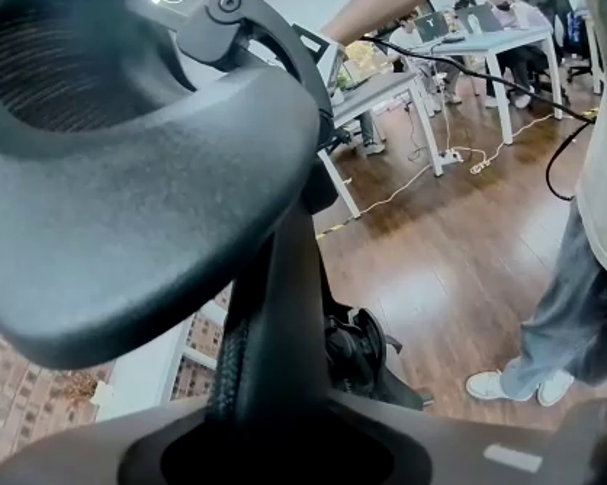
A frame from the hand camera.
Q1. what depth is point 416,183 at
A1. 161.2 centimeters

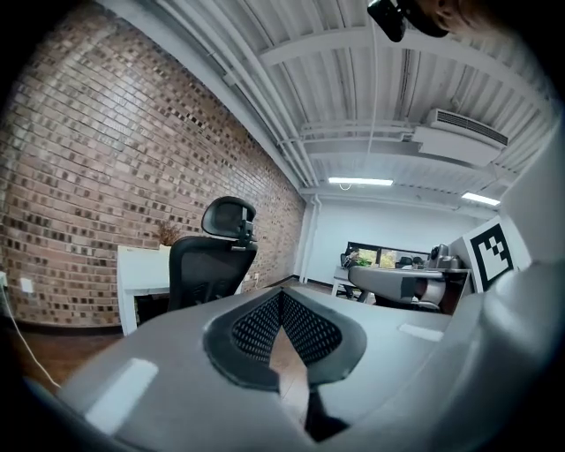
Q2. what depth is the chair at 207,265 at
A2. 49.9 centimeters

